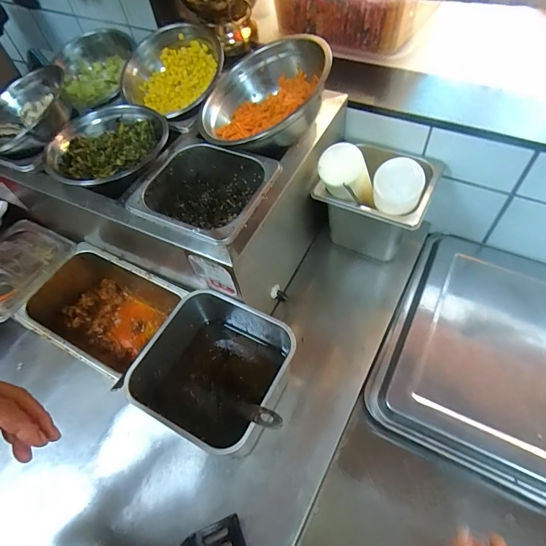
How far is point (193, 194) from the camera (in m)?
0.520
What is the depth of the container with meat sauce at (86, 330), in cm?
62.9
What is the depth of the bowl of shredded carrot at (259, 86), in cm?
58.4
